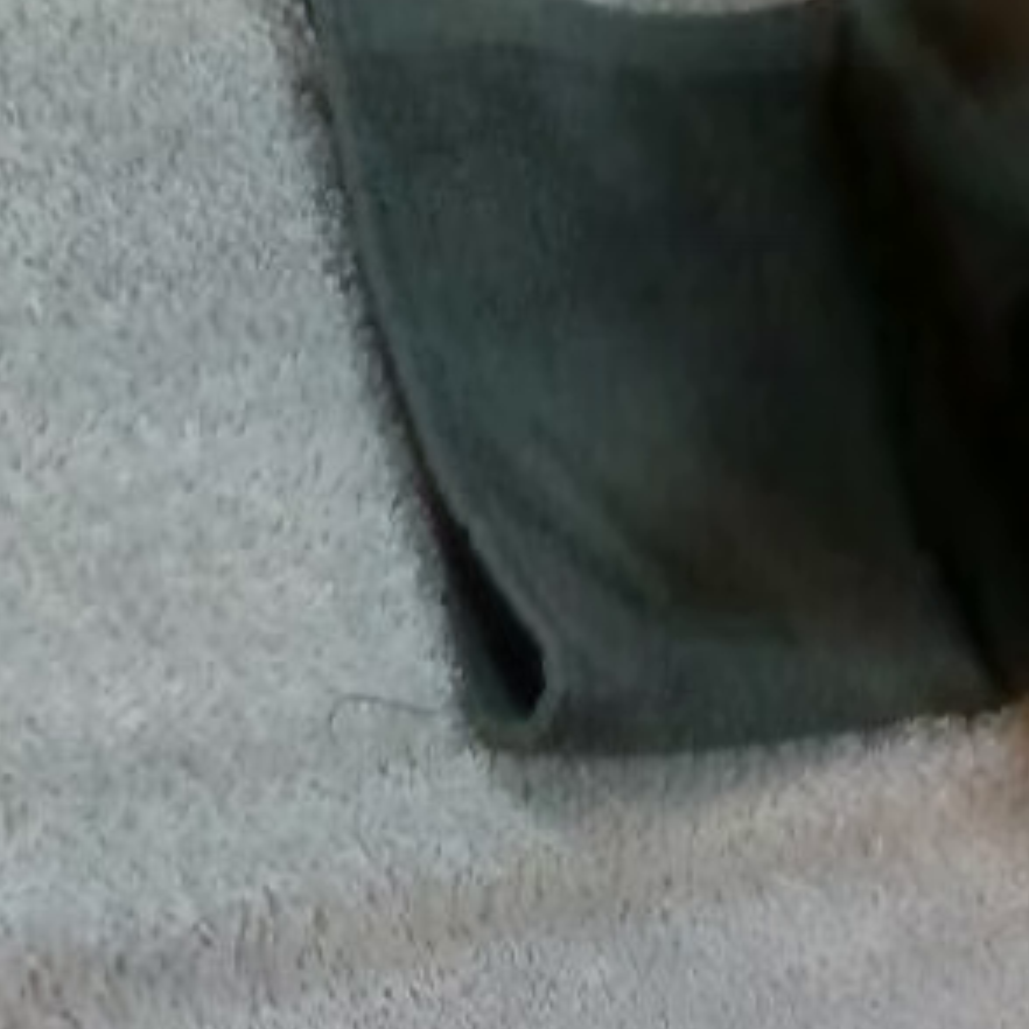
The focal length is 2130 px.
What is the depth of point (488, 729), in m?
0.36
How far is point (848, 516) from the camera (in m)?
0.43
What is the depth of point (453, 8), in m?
0.39
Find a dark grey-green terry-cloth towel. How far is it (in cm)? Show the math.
Pixel: (631, 316)
Opposite edges: (581, 2), (761, 739)
Size in the image = sqrt((761 - 581)^2 + (739 - 2)^2) = 759 px
True size: about 14.5 cm
Distance from the camera = focal length * true size / size in the image = 2130 * 14.5 / 759 = 40.7 cm
